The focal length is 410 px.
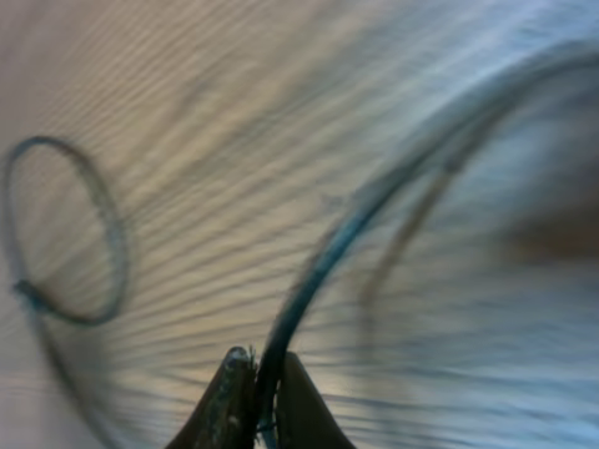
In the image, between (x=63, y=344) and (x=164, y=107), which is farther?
(x=63, y=344)

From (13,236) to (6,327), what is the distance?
92mm

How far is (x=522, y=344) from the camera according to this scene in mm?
114

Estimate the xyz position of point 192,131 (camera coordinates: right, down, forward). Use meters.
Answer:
(-0.044, -0.038, 0.164)

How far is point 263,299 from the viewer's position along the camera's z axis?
0.526ft

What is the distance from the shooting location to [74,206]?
0.738 feet

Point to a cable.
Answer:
(338, 237)

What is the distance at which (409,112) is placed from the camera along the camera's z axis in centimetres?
11.8

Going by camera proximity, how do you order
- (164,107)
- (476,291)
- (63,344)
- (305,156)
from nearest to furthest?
(476,291)
(305,156)
(164,107)
(63,344)

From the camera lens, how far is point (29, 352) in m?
0.300

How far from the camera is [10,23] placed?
0.227m

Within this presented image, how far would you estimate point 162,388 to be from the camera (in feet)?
0.690

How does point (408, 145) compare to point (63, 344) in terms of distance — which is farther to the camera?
point (63, 344)

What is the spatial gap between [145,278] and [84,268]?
0.193 feet

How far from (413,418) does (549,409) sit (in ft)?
0.130

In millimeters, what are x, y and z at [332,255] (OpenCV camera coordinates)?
(11, 10, 140)

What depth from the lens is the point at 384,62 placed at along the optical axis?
4.66 inches

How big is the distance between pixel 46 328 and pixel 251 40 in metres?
0.252
